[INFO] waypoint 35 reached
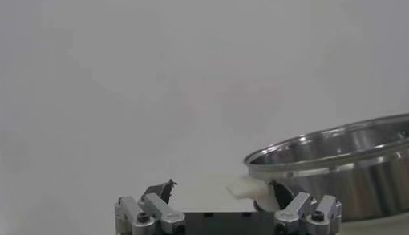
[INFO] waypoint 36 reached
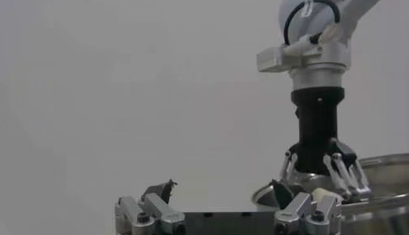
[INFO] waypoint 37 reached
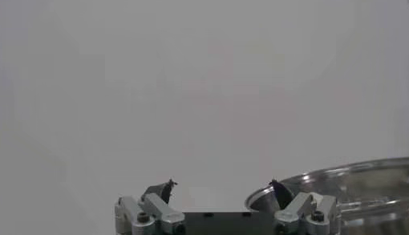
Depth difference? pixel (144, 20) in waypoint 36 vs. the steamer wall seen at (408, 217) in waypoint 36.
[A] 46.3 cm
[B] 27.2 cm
[A] 46.3 cm
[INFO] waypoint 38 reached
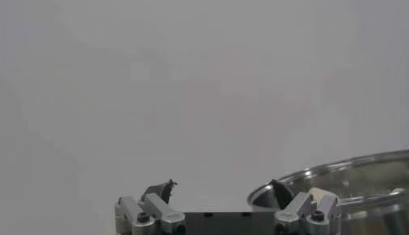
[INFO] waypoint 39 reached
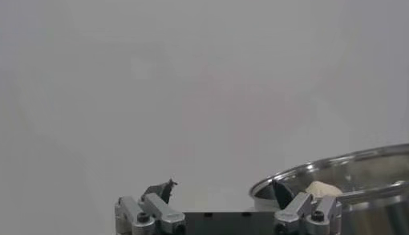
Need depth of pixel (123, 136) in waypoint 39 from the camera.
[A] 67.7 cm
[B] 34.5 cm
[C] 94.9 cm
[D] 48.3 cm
[A] 67.7 cm
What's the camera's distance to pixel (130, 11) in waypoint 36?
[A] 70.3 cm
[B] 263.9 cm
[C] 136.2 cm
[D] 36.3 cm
[A] 70.3 cm
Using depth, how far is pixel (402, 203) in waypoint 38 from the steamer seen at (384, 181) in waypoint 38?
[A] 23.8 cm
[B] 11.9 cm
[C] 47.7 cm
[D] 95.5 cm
[A] 23.8 cm
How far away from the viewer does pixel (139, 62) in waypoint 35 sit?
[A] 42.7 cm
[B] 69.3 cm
[B] 69.3 cm
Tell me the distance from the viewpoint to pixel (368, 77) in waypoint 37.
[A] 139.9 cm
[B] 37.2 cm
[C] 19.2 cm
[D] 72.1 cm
[D] 72.1 cm
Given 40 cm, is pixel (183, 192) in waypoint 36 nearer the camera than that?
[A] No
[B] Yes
[A] No
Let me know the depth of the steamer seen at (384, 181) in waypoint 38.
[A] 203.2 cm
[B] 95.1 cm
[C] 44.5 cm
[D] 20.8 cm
[C] 44.5 cm
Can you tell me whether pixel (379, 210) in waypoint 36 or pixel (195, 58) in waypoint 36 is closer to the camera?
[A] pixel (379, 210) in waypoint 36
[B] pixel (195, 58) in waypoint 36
[A] pixel (379, 210) in waypoint 36
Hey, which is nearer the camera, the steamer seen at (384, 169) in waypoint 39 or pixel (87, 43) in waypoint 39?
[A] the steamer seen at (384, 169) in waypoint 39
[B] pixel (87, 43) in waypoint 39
[A] the steamer seen at (384, 169) in waypoint 39
